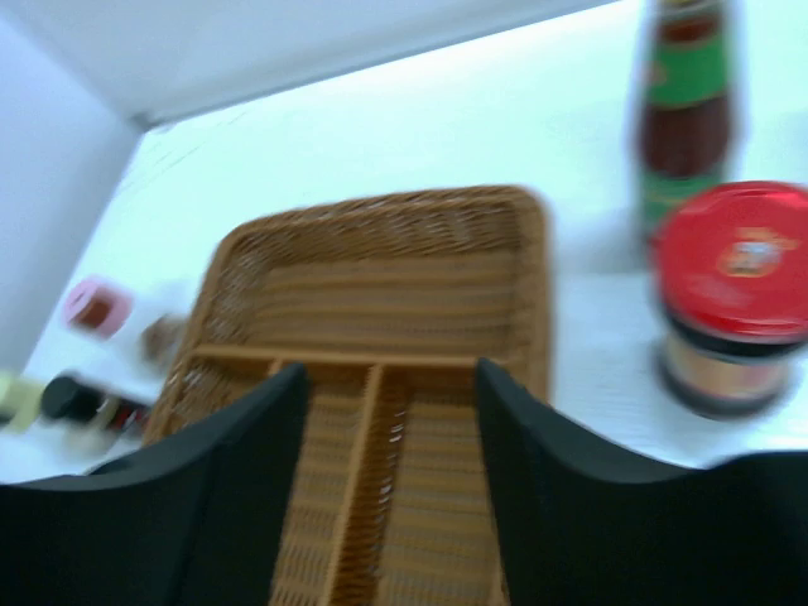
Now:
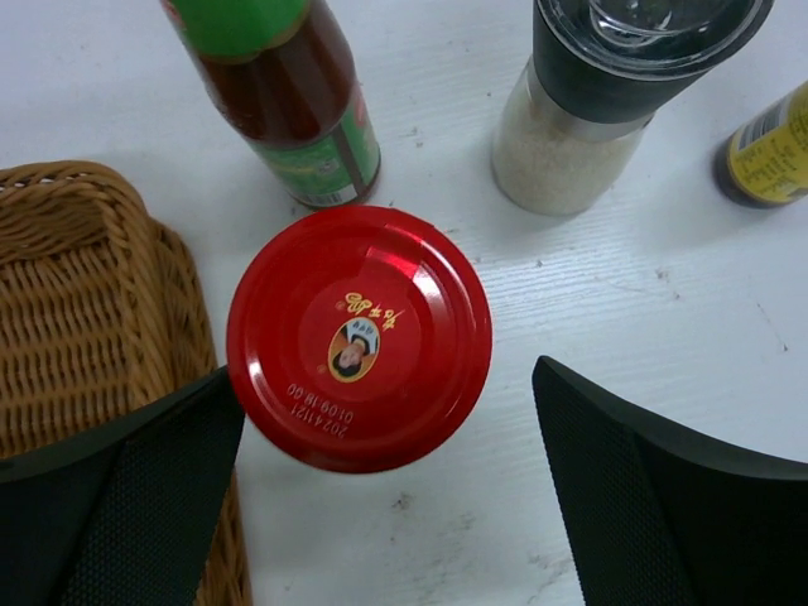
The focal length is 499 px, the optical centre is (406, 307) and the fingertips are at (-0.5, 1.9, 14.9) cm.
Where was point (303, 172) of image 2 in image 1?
[671, 203]
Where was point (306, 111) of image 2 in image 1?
[697, 151]
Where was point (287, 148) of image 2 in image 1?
[673, 178]
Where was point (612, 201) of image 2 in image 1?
out of view
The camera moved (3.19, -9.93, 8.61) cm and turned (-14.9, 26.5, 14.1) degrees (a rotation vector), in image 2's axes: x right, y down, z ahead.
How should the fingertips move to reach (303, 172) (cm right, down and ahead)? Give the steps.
Same point in image 1: (671, 203)
Lens distortion: small
Corrected for the turn = (671, 203) rotated by (14.9, -26.5, -14.1) degrees = (385, 42)
Parallax in y = 42 - 172 = -130 px
Pixels from centre = 42 - 307 = -265 px
Depth = (focal length * move down - pixels from centre * move ahead) / parallax = (499 * (-9.93) - (-265) * 8.61) / (-130) = (-4955.07 - (-2281.65)) / (-130) = -2673.42 / (-130) = 20.6 cm
Right of the camera = (x - centre x) * depth / focal length = (303 - 406) * 20.6 / 499 = -4.3 cm
Down from the camera = (y - centre y) * depth / focal length = (172 - 307) * 20.6 / 499 = -5.6 cm
From the fingertips = (right, down, depth) - fingertips = (-4.3, -5.6, 20.6) - (-0.5, 1.9, 14.9) = (-3.8, -7.5, 5.7) cm
Would the fingertips close on that exact spot? no
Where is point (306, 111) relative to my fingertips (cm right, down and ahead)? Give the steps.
Same point in image 1: (697, 151)
Lens distortion: small
Corrected for the turn = (697, 151) rotated by (14.9, -26.5, -14.1) degrees = (398, -17)
Parallax in y = -17 - 111 = -128 px
Pixels from centre = -17 - 307 = -324 px
Depth = (focal length * move down - pixels from centre * move ahead) / parallax = (499 * (-9.93) - (-324) * 8.61) / (-128) = (-4955.07 - (-2789.64)) / (-128) = -2165.43 / (-128) = 16.9 cm
Right of the camera = (x - centre x) * depth / focal length = (306 - 406) * 16.9 / 499 = -3.4 cm
Down from the camera = (y - centre y) * depth / focal length = (111 - 307) * 16.9 / 499 = -6.6 cm
From the fingertips = (right, down, depth) - fingertips = (-3.4, -6.6, 16.9) - (-0.5, 1.9, 14.9) = (-2.9, -8.5, 2.0) cm
Would the fingertips close on that exact spot? no
